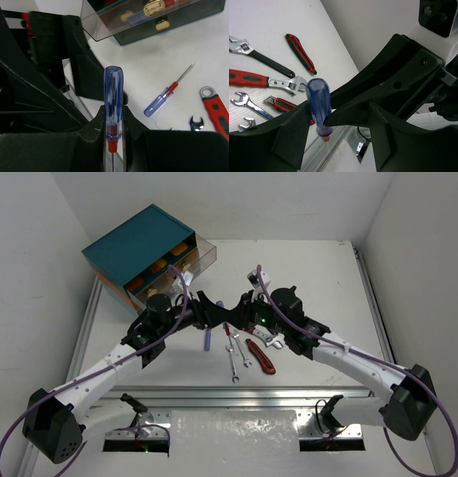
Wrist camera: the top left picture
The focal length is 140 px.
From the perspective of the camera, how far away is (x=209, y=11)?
0.396m

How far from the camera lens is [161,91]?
0.396 m

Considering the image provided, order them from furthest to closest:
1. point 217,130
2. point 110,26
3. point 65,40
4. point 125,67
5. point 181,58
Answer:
point 125,67, point 110,26, point 181,58, point 217,130, point 65,40

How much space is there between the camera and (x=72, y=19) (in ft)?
0.520

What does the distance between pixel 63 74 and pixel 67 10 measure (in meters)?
0.582

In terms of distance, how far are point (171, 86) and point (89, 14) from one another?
0.941 ft

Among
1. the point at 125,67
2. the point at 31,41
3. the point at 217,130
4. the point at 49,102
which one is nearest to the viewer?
the point at 49,102

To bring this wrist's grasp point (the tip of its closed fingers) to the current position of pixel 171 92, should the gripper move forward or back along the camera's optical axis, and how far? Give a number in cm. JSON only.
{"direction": "forward", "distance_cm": 22.4}

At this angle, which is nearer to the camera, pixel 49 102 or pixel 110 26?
pixel 49 102

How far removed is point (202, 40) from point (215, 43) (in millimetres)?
34

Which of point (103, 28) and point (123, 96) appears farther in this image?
point (103, 28)

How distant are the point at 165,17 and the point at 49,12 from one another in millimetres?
487

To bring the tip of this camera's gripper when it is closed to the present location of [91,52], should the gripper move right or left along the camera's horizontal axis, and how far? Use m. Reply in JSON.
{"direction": "left", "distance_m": 0.027}

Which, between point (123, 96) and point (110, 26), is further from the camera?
point (110, 26)

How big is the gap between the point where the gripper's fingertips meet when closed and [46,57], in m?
0.091

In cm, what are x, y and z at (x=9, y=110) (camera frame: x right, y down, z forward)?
(-8.6, 1.9, 11.2)

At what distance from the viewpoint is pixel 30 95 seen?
107mm

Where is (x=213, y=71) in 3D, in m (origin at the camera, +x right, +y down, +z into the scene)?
(0.244, -0.039, 0.351)

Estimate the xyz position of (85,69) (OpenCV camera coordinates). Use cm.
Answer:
(-3.6, -2.1, 16.6)

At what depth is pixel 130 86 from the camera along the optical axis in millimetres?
453

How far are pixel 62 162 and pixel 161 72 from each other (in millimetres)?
418

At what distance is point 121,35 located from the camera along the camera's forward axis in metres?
0.487

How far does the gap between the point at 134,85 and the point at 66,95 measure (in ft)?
1.028

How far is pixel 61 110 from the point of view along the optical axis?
0.329 ft

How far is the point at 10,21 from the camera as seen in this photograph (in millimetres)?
120

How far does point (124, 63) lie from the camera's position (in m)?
0.497

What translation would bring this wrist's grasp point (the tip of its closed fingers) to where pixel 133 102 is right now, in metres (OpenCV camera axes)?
(0.055, 0.024, 0.274)
